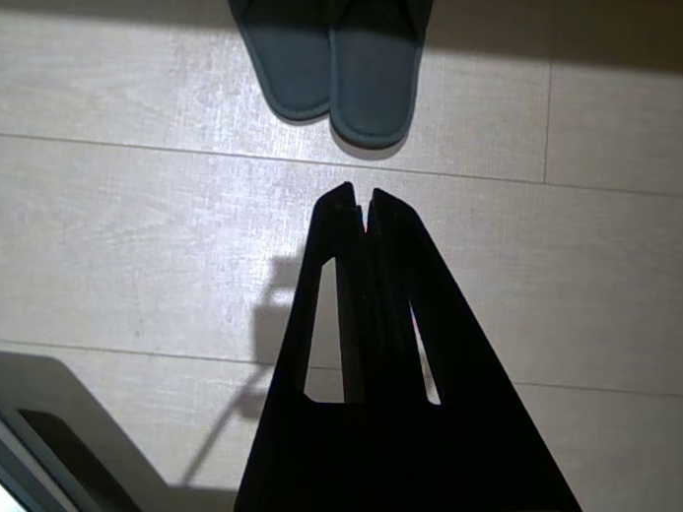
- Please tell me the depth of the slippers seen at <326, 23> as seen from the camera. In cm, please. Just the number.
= 60.0
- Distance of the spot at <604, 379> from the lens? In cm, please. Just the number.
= 63.6
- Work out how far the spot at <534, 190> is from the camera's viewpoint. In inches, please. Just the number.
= 24.9
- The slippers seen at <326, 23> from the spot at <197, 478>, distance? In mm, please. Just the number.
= 450
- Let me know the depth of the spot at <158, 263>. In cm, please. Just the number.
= 60.1
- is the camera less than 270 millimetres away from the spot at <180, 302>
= No.
